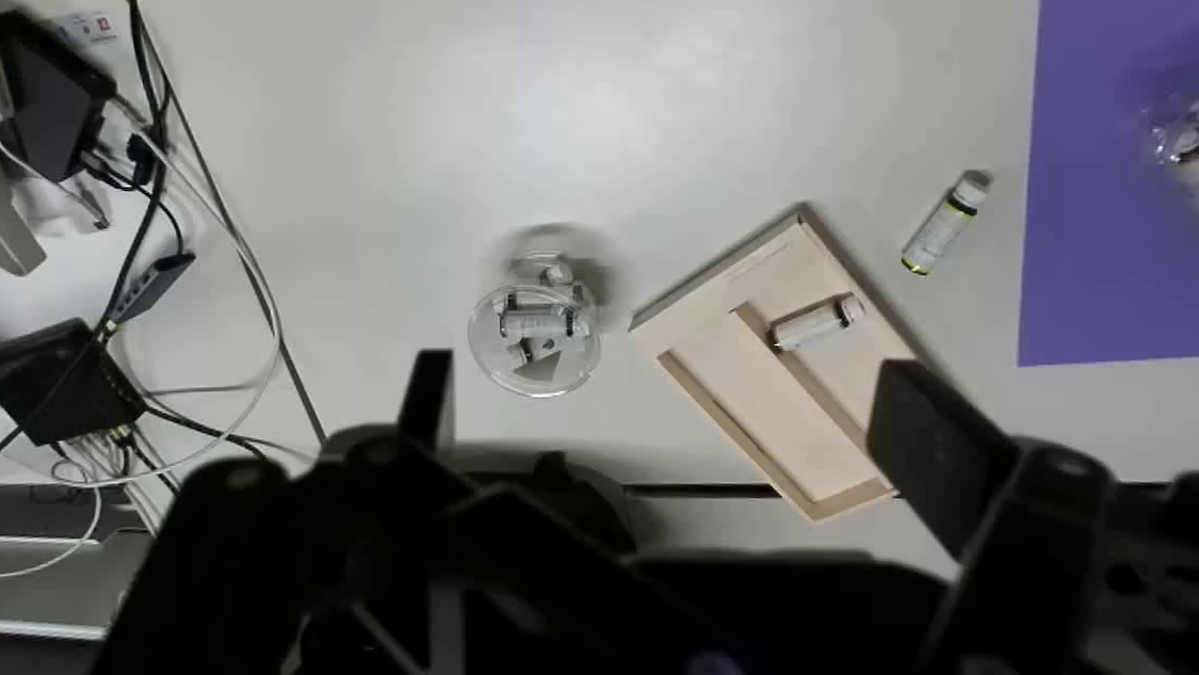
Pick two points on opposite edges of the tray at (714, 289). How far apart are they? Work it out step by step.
Physical size ≈ 19.2 cm
Edges: (726, 434), (888, 308)
Size in the image = √((888 - 726)² + (434 - 308)²) = 205 px
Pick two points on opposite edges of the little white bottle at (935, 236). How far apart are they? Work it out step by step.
Physical size ≈ 8.3 cm
Edges: (909, 269), (979, 182)
Size in the image = √((979 - 909)² + (269 - 182)²) = 112 px
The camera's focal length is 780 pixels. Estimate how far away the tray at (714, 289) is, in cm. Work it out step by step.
Depth = focal length × physical size / size in the image = 780 × 19.2 / 205 = 73.1 cm
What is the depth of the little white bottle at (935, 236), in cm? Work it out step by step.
Depth = focal length × physical size / size in the image = 780 × 8.3 / 112 = 57.8 cm
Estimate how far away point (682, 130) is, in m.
0.629
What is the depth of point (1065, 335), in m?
0.647
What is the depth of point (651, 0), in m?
0.583
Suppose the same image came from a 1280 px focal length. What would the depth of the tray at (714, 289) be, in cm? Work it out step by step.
Depth = focal length × physical size / size in the image = 1280 × 19.2 / 205 = 119.9 cm
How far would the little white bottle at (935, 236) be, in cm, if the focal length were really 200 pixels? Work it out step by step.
Depth = focal length × physical size / size in the image = 200 × 8.3 / 112 = 14.8 cm
